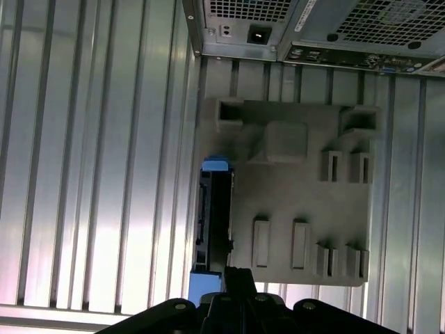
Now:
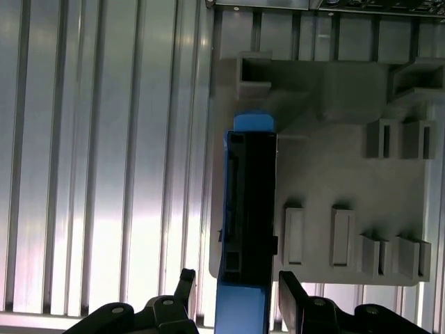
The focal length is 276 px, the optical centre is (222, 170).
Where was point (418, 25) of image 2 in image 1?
[364, 75]
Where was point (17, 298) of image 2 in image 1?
[28, 294]
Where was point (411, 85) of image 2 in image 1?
[354, 125]
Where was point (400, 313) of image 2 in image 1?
[349, 308]
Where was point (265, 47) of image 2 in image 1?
[241, 88]
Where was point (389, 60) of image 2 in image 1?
[341, 102]
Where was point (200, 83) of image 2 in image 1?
[188, 117]
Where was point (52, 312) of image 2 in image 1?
[57, 306]
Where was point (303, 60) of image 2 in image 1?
[271, 101]
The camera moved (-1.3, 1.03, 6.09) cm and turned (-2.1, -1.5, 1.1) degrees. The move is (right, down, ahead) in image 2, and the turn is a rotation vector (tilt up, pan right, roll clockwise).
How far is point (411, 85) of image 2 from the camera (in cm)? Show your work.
Match in image 1: (354, 125)
Lens distortion: small
With the camera's turn undone = (354, 125) rotated by (2.1, 1.5, -1.1) degrees = (363, 111)
Shift in x = 363 - 411 = -48 px
Pixels from centre = 363 - 222 = 141 px
Depth = (focal length * move right - pixels from centre * move ahead) / shift = (276 * (-1.3) - 141 * 6.09) / (-48) = (-358.8 - 858.69) / (-48) = -1217.49 / (-48) = 25.4 cm
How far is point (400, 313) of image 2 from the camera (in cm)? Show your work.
Match in image 1: (349, 308)
Lens distortion: small
With the camera's turn undone = (349, 308) rotated by (2.1, 1.5, -1.1) degrees = (358, 295)
Shift in x = 358 - 400 = -42 px
Pixels from centre = 358 - 222 = 136 px
Depth = (focal length * move right - pixels from centre * move ahead) / shift = (276 * (-1.3) - 136 * 6.09) / (-42) = (-358.8 - 828.24) / (-42) = -1187.04 / (-42) = 28.3 cm
